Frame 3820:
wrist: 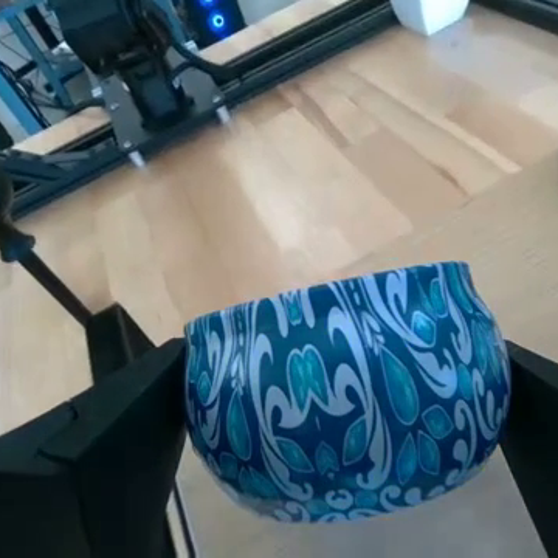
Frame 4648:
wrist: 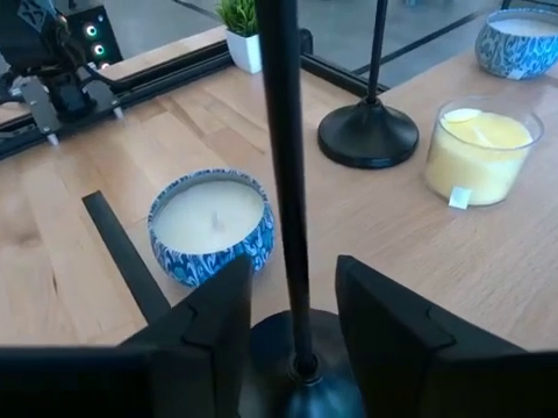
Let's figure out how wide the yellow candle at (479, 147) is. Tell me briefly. The yellow candle at (479, 147): about 0.047 m.
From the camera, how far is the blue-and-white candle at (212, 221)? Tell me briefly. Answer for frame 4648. Looks like 0.182 m.
